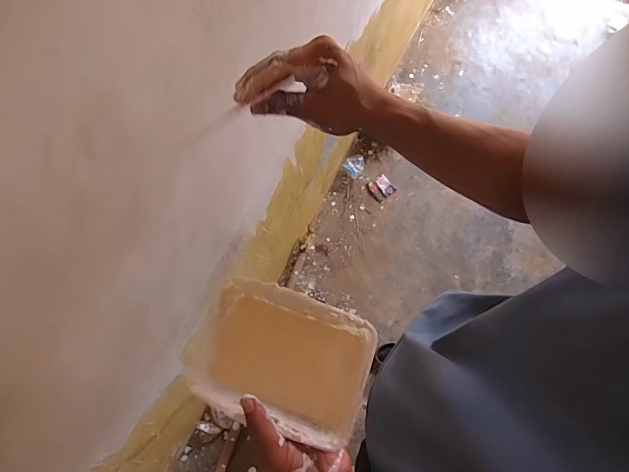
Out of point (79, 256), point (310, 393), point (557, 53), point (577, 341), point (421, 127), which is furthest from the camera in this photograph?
point (557, 53)

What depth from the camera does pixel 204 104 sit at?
576mm

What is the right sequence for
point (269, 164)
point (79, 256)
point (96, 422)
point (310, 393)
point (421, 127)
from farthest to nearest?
1. point (269, 164)
2. point (96, 422)
3. point (79, 256)
4. point (310, 393)
5. point (421, 127)

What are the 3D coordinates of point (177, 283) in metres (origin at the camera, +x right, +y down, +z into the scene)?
(-0.245, 0.086, 0.703)

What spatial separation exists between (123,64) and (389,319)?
1123mm

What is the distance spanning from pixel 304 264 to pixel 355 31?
760 millimetres

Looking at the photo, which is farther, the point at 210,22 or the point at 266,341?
the point at 210,22

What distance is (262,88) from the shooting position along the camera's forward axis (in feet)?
1.090

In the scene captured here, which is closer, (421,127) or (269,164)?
(421,127)

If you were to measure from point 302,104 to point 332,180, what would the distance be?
1.140m

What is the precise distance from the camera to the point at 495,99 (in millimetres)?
1541

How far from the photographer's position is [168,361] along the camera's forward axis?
0.846 m

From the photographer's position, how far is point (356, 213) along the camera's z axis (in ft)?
4.827

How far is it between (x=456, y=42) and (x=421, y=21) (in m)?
0.197

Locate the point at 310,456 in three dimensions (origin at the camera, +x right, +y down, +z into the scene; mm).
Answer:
(-4, 200, 357)

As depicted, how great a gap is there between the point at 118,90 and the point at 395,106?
30.4cm

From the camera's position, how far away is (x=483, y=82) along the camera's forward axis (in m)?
1.570

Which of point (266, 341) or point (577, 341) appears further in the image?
point (266, 341)

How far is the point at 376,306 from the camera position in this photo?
1360 millimetres

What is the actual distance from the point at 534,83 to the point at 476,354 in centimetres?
162.4

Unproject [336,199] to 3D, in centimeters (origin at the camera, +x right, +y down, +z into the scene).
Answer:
(8.4, -13.8, 148.7)

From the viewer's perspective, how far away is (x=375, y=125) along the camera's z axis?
0.370m

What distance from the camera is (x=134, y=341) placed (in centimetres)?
68.4
